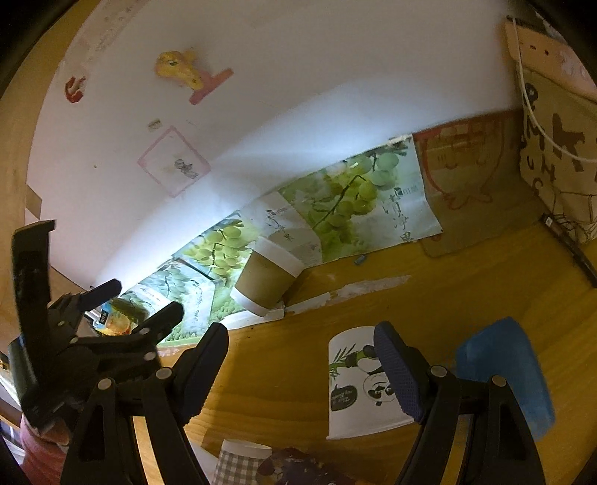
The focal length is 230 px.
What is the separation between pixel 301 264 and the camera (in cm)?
28.5

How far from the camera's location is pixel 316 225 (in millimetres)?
301

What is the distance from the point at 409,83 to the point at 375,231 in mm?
183

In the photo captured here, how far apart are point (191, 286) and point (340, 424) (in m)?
0.377

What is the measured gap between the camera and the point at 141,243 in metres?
0.310

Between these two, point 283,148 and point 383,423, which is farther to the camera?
point 283,148

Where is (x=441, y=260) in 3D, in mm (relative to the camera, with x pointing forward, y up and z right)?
(216, 3, 150)

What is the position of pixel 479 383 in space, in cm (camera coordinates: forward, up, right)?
(6.3, -4.8, 7.2)

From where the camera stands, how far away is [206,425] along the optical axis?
0.825ft

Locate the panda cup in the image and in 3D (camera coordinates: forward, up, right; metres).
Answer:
[351, 384], at (0.145, -0.086, 0.035)

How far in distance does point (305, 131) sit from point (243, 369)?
0.290 m

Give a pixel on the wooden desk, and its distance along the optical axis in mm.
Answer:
[429,299], 205 mm

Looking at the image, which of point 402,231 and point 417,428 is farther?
point 402,231

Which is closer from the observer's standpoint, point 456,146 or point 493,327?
point 493,327

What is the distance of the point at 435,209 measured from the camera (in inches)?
9.62

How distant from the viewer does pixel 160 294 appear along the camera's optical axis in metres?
0.442

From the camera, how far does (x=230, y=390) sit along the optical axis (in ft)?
0.879

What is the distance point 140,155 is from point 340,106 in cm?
22.2

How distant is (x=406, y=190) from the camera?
0.819ft
